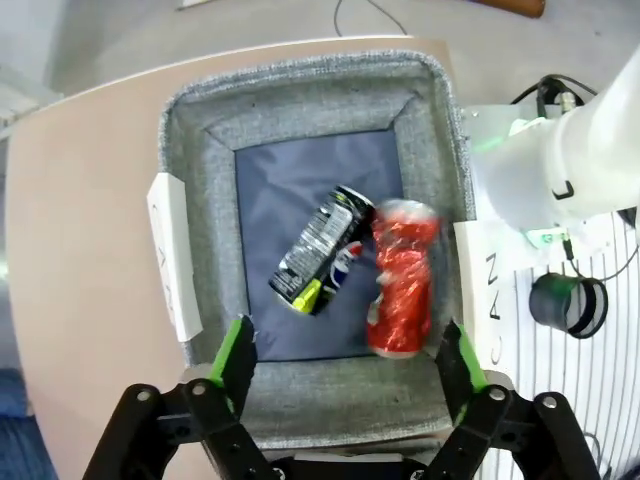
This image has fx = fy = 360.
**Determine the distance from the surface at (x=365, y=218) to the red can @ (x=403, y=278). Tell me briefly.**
Best guess: 60 millimetres.

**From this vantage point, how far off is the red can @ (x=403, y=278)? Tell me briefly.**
About 284 millimetres from the camera.

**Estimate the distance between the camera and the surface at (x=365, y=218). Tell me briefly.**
The depth is 302 millimetres.

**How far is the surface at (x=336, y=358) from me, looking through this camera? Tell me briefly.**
That's 336 millimetres.

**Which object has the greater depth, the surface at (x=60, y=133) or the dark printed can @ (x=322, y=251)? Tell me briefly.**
The surface at (x=60, y=133), I'd say.

